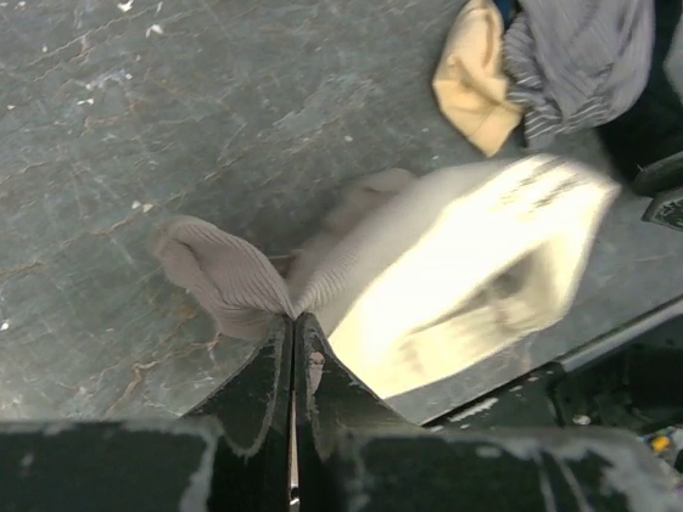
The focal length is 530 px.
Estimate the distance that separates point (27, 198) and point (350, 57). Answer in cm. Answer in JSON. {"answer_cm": 26.0}
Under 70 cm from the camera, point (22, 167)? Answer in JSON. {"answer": true}
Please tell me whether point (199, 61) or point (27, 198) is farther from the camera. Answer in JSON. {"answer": "point (199, 61)"}
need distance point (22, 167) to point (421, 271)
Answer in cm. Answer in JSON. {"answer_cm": 26.0}
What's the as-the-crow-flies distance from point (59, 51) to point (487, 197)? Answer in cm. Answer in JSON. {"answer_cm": 28.6}
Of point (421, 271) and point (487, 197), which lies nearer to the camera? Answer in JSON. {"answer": "point (421, 271)"}
